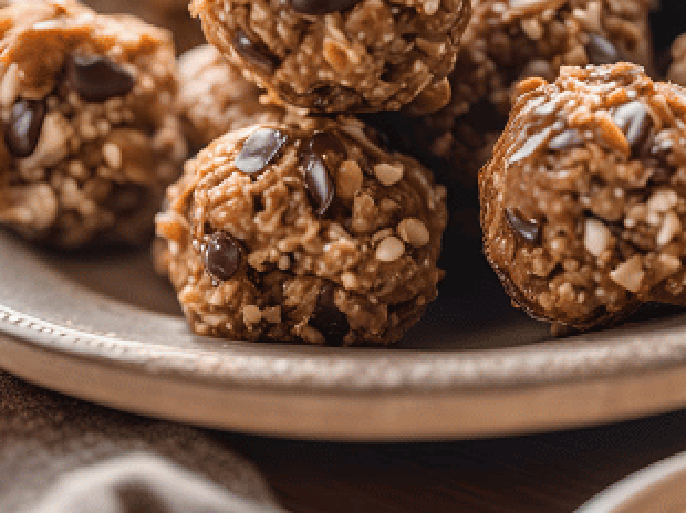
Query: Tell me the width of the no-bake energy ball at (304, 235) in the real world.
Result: ~0.040m
